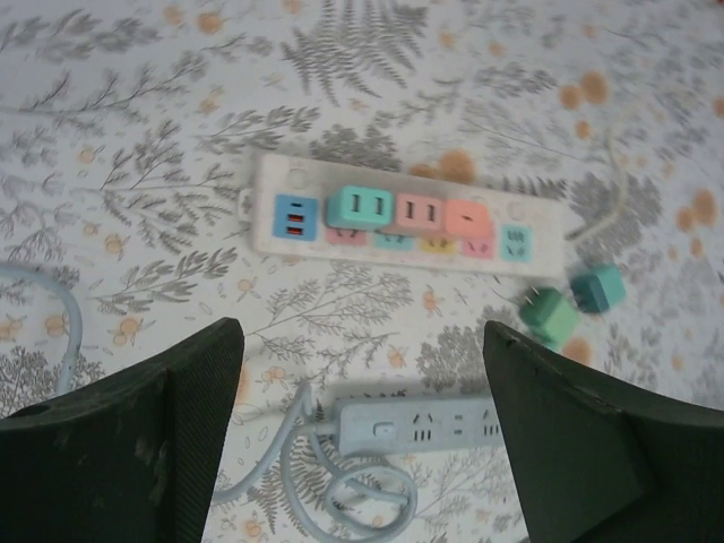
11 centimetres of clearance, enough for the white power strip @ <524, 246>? yes
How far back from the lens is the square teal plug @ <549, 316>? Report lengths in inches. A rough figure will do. roughly 17 inches
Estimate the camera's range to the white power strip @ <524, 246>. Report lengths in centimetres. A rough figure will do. roughly 42 centimetres
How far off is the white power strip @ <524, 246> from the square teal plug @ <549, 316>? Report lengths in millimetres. roughly 74 millimetres
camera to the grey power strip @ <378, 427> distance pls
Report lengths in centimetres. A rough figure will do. roughly 36 centimetres
